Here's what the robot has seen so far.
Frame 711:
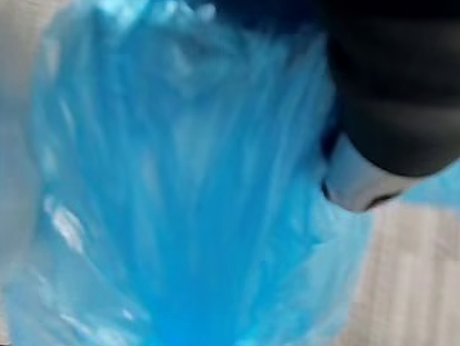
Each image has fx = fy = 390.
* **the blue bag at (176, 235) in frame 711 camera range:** 10.7cm.
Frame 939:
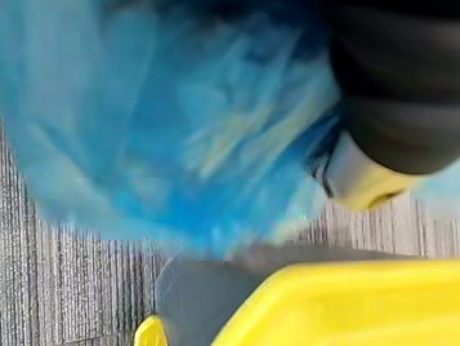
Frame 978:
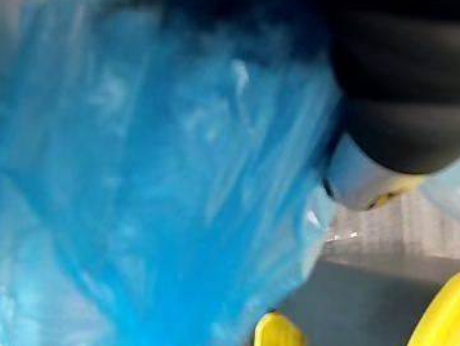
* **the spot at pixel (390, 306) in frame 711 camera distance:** 72.1cm.
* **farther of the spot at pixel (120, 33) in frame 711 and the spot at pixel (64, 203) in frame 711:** The spot at pixel (64, 203) in frame 711.
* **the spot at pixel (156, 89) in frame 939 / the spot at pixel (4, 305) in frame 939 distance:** 56.3cm.
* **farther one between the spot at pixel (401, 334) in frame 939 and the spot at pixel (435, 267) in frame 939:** The spot at pixel (435, 267) in frame 939.
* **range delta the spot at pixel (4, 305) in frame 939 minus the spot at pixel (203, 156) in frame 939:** 44.8cm.
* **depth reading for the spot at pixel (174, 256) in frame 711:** 11.0cm.
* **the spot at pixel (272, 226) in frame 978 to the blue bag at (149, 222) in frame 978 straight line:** 3.2cm.
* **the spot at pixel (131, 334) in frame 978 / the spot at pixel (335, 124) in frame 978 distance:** 8.5cm.
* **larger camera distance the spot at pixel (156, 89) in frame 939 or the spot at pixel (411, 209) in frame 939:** The spot at pixel (411, 209) in frame 939.
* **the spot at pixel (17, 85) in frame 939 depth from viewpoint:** 9.7cm.
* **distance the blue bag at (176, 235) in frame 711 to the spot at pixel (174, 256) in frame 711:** 0.7cm.
